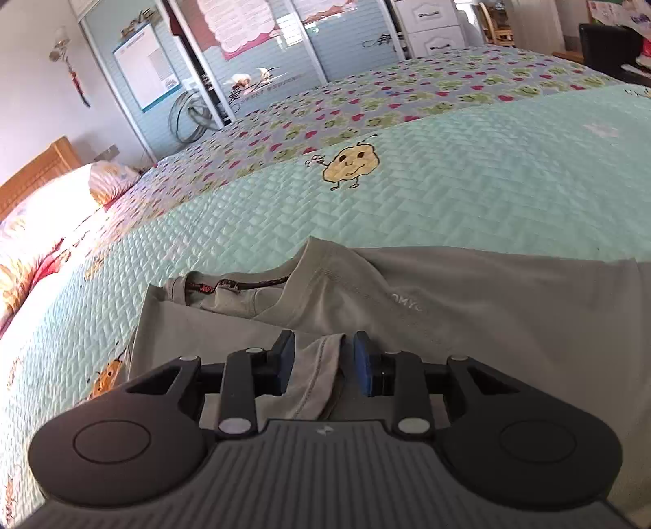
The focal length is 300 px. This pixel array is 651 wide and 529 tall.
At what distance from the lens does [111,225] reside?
713 mm

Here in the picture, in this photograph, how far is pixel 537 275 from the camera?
0.486 feet

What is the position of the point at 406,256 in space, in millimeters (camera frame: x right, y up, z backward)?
(53, 7, -201)

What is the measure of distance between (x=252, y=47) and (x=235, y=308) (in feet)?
6.627

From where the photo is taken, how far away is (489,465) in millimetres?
44

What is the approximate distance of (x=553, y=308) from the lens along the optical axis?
13.0cm

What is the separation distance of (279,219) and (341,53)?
6.006 feet

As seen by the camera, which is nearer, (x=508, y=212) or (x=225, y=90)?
(x=508, y=212)

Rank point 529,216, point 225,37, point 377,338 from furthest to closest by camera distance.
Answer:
point 225,37
point 529,216
point 377,338

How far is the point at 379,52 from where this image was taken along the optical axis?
1.574 m

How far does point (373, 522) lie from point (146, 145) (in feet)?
8.736

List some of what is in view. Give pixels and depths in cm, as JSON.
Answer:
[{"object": "plain grey shirt", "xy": [468, 309], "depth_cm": 15.5}]

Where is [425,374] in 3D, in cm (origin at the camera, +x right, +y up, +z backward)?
(2.9, -3.2, -8.4)

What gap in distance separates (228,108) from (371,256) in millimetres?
2101

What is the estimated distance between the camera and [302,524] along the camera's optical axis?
34 millimetres

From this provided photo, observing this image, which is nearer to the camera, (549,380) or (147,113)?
(549,380)

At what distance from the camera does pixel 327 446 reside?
0.181 ft

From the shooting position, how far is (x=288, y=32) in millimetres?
1488
